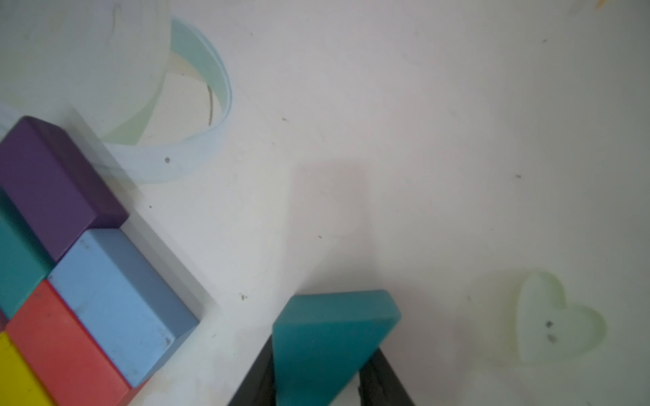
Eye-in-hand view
Of the two candidates, the purple brick at pixel (64,200) and the teal triangle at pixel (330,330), the one nearest the TCP is the teal triangle.
